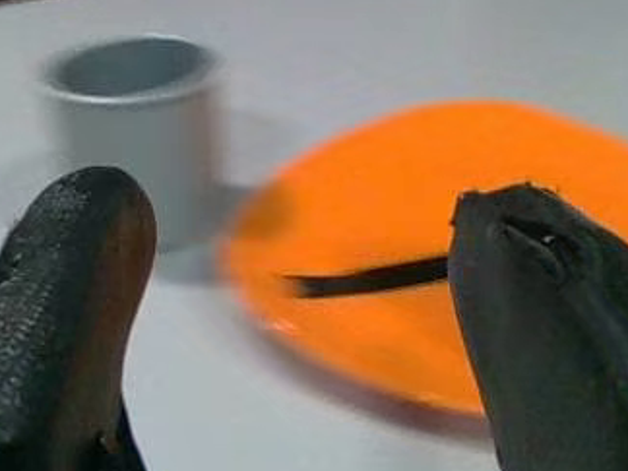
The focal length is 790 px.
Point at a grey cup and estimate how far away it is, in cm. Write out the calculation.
Pixel: (130, 115)
Opposite edges: (58, 148), (220, 139)
Size in pixels = sqrt((220 - 58)^2 + (148 - 139)^2) = 162 px
Actual size ≈ 7.3 cm
Depth = focal length * actual size / size in pixels = 790 * 7.3 / 162 = 35.6 cm
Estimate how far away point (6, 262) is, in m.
0.074
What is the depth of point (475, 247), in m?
0.093
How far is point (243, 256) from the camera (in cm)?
33.4
